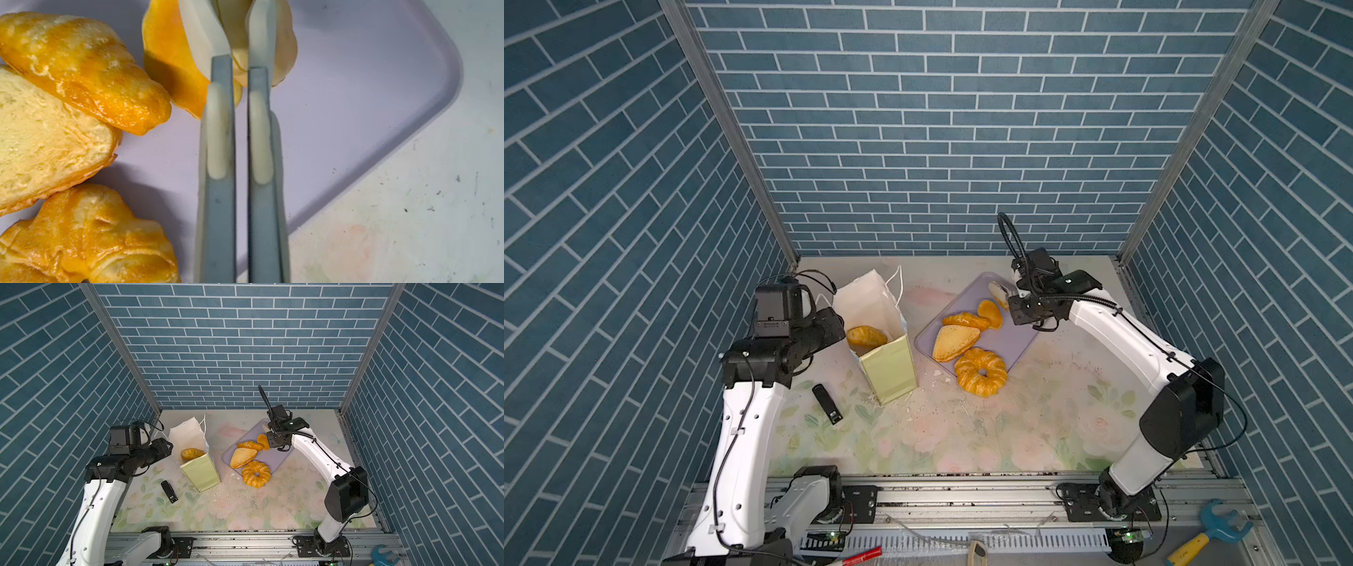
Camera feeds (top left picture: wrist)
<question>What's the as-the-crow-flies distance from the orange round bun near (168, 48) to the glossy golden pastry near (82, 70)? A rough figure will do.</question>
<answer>Close to 5 cm.</answer>
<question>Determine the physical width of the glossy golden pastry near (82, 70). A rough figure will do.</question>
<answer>Around 5 cm, I'd say.</answer>
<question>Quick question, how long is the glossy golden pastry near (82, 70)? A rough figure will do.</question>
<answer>That's around 13 cm.</answer>
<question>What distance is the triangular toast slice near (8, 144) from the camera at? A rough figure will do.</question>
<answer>The triangular toast slice near (8, 144) sits about 22 cm away.</answer>
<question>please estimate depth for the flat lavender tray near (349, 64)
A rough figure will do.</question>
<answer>28 cm.</answer>
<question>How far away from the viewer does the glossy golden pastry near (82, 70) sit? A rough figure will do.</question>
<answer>It's about 20 cm away.</answer>
